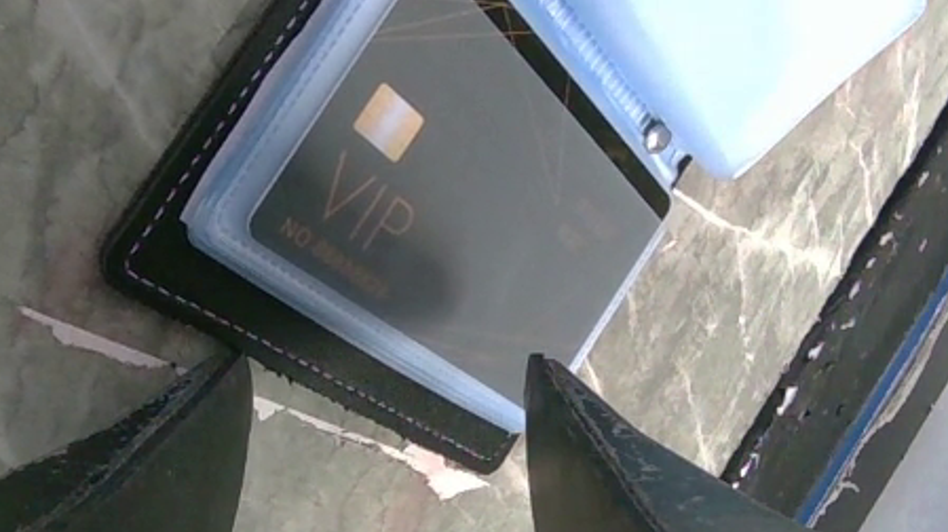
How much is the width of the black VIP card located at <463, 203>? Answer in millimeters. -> approximately 53mm
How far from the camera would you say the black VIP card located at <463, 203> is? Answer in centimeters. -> approximately 15.5cm
